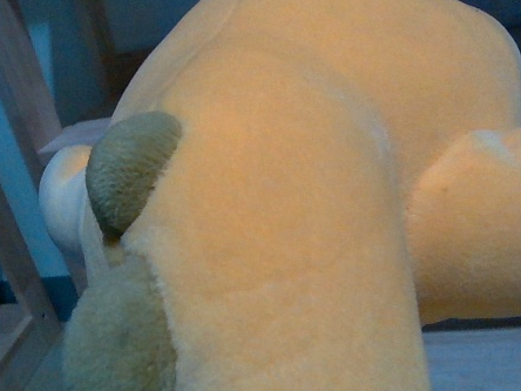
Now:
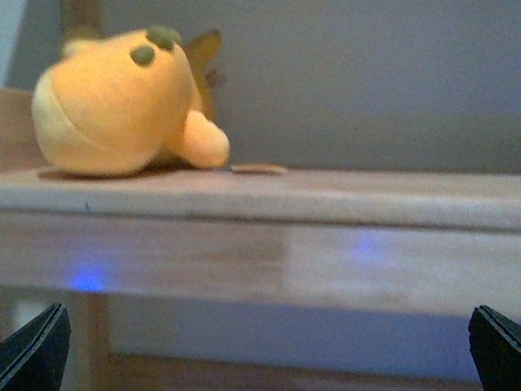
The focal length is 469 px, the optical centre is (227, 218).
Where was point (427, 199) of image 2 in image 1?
out of view
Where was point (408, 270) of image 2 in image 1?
out of view
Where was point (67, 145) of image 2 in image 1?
out of view
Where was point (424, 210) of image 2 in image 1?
out of view
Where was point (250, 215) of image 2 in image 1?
out of view
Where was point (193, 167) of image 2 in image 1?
out of view
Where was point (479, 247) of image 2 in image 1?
out of view
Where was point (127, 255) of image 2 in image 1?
out of view
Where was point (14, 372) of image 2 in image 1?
on the gripper
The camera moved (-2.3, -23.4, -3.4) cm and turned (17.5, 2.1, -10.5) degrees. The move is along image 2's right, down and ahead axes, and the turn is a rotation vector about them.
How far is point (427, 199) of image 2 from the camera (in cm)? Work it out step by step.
Same point in image 1: out of view, so can't triangulate
Depth by eye ≈ 27.5 cm
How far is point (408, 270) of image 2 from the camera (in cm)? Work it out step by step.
Same point in image 1: out of view, so can't triangulate
Depth by eye ≈ 27.9 cm
